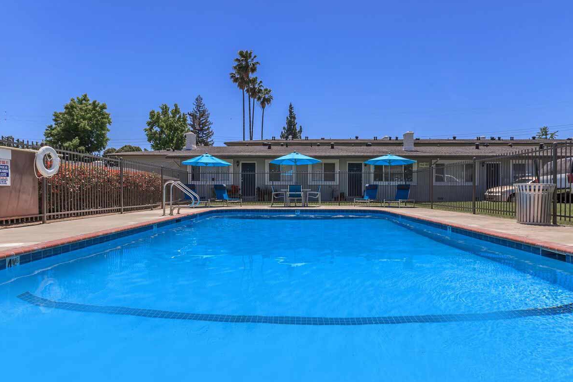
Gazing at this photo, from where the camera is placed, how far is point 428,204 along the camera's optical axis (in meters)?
16.5

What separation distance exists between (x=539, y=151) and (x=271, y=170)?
41.9 ft

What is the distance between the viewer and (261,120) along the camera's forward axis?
40.0 meters

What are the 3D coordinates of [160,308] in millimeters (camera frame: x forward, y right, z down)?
(3242, -1184, 1107)

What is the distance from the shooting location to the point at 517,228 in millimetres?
6950

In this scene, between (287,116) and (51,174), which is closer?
(51,174)

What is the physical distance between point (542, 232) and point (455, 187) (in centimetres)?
1226

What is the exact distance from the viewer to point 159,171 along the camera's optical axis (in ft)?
53.7

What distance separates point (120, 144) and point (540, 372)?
6261 cm

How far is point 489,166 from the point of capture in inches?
684

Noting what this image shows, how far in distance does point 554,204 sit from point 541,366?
6.78 metres

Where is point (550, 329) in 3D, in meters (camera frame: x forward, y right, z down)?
(2.74, 2.08, 1.09)

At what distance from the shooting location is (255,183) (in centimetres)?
1889

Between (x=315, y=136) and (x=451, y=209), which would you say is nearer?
(x=451, y=209)

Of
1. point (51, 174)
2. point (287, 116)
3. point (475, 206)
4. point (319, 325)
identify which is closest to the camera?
point (319, 325)

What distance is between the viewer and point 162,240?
23.8 feet

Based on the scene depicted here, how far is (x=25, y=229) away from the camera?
6769mm

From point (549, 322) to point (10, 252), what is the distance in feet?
19.1

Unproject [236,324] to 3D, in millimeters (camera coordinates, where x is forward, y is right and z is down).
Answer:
(2858, -421, 1109)

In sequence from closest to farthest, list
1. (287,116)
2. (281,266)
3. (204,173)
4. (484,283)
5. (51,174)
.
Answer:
(484,283)
(281,266)
(51,174)
(204,173)
(287,116)

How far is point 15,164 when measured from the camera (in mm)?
7325

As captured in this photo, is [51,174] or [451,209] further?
[451,209]

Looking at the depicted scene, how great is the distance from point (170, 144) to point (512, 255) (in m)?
35.3
